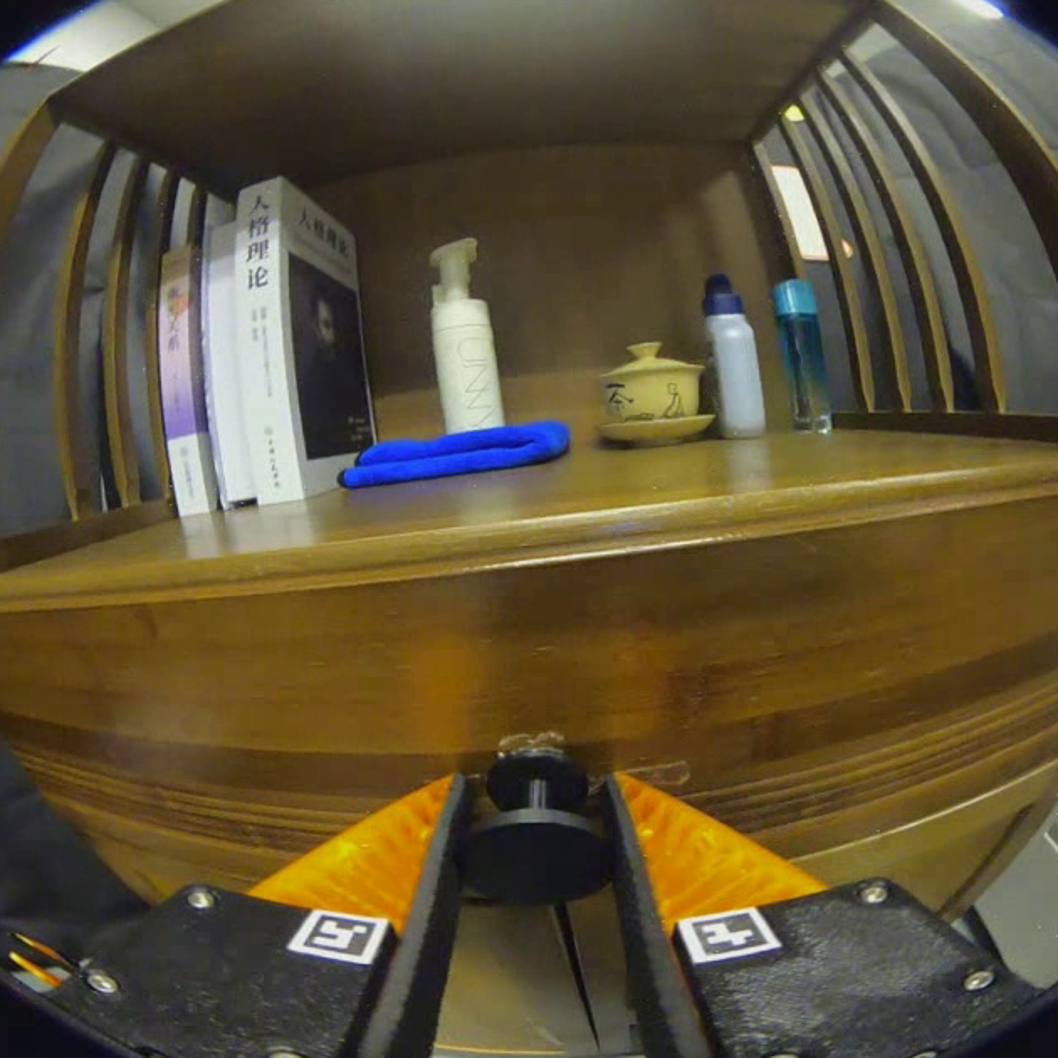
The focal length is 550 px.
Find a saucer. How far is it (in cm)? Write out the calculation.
Position in the image: (657, 434)
Endpoints: (602, 435), (704, 427)
Apparent size = sqrt((704 - 602)^2 + (435 - 427)^2) = 102 px
True size: about 7.4 cm
Distance from the camera = focal length * true size / apparent size = 550 * 7.4 / 102 = 39.9 cm
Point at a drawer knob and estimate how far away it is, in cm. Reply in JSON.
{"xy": [538, 840], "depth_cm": 10.9}
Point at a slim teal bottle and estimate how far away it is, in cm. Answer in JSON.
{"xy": [801, 355], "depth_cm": 38.0}
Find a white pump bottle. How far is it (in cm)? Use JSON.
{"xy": [466, 345], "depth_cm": 36.7}
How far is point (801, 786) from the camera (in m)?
0.143
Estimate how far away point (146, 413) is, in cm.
31.7
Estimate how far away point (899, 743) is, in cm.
13.9
